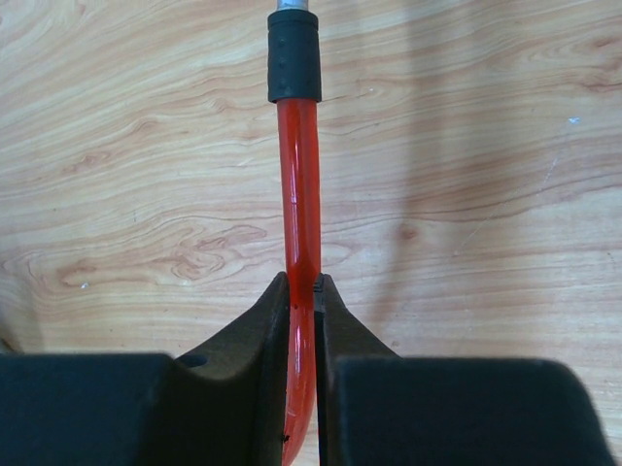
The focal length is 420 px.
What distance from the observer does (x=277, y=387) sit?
10.6cm

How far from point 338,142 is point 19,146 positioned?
10.61 inches

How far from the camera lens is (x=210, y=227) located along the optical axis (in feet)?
0.842

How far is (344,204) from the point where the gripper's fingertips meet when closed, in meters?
0.074

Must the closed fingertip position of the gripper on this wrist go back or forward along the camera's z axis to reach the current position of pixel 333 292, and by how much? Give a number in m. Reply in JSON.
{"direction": "back", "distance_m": 0.025}

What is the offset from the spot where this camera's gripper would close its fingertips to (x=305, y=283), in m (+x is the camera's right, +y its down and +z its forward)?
(0.000, -0.002, -0.010)

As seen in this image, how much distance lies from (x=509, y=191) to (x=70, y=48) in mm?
285

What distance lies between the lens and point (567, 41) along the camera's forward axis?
0.155 metres

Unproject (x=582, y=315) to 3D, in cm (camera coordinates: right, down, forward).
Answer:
(11.5, 3.5, 17.3)

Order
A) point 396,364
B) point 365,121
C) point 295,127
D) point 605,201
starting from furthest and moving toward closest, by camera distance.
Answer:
point 365,121 > point 605,201 > point 295,127 > point 396,364

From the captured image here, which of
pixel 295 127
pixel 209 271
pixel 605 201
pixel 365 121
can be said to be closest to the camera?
pixel 295 127

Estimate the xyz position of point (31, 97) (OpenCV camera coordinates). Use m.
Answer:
(-0.204, -0.099, 0.308)

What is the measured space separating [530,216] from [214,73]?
0.177m

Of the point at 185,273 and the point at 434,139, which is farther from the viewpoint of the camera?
the point at 185,273

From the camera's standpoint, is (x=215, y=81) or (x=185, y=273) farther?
(x=185, y=273)

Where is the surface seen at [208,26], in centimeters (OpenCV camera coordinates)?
(-5.5, -11.2, 22.6)

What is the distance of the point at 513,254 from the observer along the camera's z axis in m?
0.181

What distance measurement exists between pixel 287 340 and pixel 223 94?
0.153 metres

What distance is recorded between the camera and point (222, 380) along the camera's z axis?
5.3 cm

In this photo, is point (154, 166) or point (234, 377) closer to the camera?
point (234, 377)

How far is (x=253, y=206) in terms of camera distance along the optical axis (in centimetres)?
23.9

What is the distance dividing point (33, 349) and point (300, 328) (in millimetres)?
358

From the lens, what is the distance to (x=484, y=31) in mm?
167

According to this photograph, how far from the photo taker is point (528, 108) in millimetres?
165

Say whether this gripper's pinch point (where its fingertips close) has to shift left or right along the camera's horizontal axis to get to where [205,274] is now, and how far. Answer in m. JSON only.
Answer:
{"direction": "left", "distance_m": 0.065}

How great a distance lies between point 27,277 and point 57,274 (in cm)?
4.4

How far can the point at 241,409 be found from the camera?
0.063 metres
